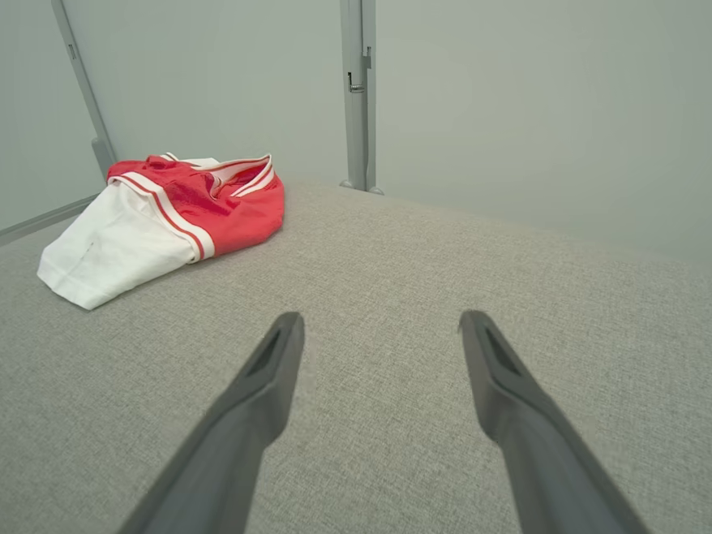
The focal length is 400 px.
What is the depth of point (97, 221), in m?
0.34
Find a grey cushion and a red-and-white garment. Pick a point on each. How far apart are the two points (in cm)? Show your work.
Grey cushion: at (34, 398), depth ~ 24.5 cm
Red-and-white garment: at (178, 212), depth ~ 36.2 cm
Gap in the image plane ~ 14.4 cm
Depth gap = 36.2 - 24.5 = 11.7 cm
Straight-line distance = sqrt(gap in the image plane**2 + depth gap**2) = sqrt(14.4**2 + 11.7**2) = 18.6 cm
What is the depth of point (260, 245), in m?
0.36
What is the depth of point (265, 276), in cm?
31.6
